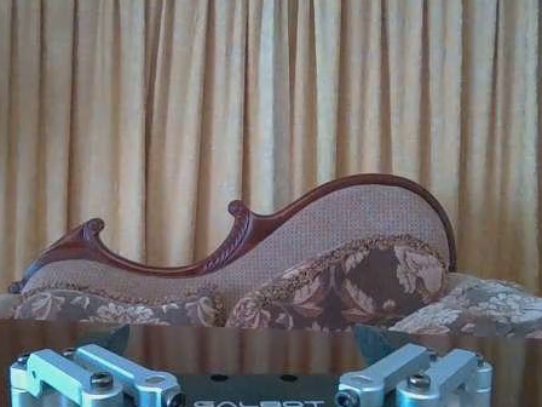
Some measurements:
(1) At what distance from the camera does the spot at [309, 63] appear, in feet? Return JSON.
Solution: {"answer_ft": 7.7}
(2) Depth to the spot at [362, 139], please. Answer in feet. Return JSON.
Solution: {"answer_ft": 7.7}
(3) How far does the spot at [356, 155] lie from the point of view of this shot, in feet? Return JSON.
Solution: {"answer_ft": 7.8}
(4) What's the range from the camera to the spot at [267, 1], in feet? Return JSON.
Solution: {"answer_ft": 7.5}
(5) At what distance from the camera does the spot at [254, 207] appear, in feet? Return JSON.
Solution: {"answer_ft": 7.5}
